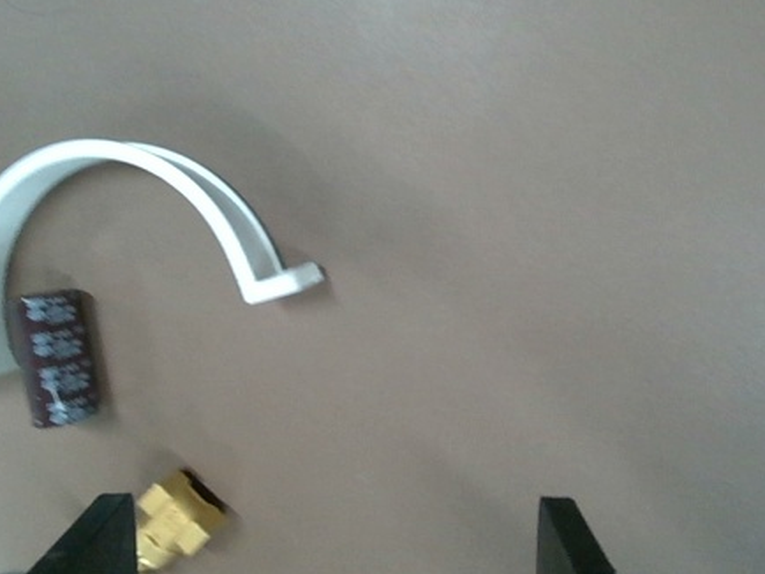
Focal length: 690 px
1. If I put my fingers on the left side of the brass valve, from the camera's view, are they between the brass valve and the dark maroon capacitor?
Yes
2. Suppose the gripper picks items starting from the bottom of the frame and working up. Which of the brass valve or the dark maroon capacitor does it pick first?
The brass valve
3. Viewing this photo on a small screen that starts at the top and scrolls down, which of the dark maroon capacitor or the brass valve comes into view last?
The brass valve
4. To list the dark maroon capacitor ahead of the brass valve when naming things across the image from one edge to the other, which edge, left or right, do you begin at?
Left
